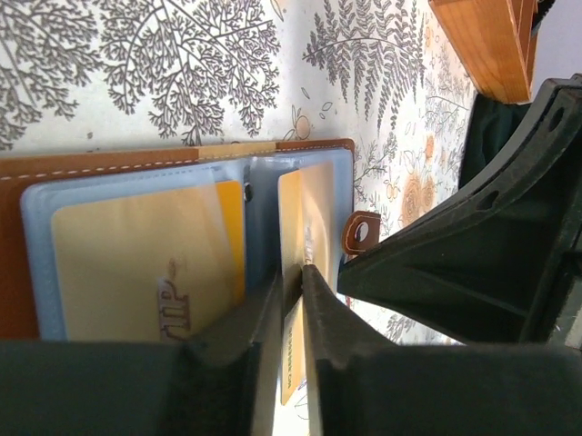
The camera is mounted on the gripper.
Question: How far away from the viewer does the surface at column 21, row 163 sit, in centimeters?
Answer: approximately 7.9 centimeters

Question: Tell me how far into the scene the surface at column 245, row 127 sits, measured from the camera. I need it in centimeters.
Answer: approximately 13.4 centimeters

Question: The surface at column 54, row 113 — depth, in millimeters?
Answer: approximately 84 millimeters

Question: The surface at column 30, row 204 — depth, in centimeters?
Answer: approximately 7.2 centimeters

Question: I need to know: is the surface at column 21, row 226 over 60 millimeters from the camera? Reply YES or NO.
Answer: YES

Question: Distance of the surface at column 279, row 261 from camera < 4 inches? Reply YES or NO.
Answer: NO

